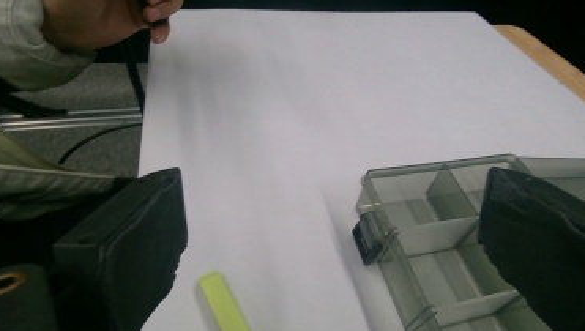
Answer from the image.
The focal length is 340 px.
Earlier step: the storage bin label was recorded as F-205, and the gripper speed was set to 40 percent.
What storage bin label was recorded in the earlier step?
F-205
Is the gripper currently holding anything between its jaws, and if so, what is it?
The gripper does not appear to be holding anything between its jaws.
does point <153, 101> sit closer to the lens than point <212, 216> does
No.
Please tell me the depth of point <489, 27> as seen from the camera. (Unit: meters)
0.519 meters.
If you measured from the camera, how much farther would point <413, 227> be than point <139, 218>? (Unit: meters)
0.141 meters.
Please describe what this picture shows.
A gripper with two dark jaws is positioned above a white surface on which there are a clear compartmented box and a yellow-green object, while a person's hand is visible at the upper left.
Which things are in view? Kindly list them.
In view are two dark gripper jaws, a white surface, a clear compartmented box, a yellow-green object, a person's hand and sleeve, and a dark cable.
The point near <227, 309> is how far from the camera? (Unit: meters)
0.204 meters.
